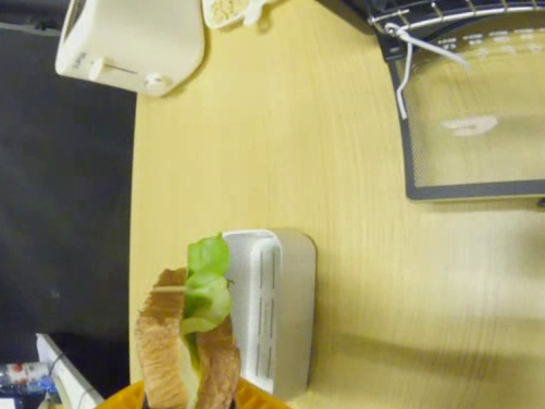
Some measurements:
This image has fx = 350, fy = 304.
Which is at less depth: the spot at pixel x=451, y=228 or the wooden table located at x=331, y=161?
the spot at pixel x=451, y=228
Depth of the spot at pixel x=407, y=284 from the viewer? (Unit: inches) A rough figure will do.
9 inches
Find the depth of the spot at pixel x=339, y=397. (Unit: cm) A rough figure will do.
25 centimeters
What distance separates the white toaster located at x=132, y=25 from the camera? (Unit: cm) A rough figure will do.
33 centimeters
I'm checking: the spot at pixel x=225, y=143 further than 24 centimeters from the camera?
yes
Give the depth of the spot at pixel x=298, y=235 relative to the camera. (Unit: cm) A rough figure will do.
29 centimeters
